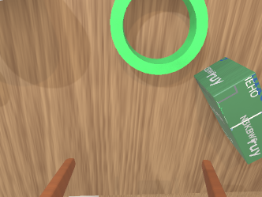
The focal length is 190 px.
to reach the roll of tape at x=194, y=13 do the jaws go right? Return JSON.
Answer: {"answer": true}
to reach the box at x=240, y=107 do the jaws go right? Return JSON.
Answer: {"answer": true}
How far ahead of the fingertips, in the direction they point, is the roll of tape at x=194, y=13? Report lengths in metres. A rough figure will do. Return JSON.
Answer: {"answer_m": 0.13}
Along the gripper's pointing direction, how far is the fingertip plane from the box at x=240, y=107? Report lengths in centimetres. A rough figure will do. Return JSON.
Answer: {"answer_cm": 8}
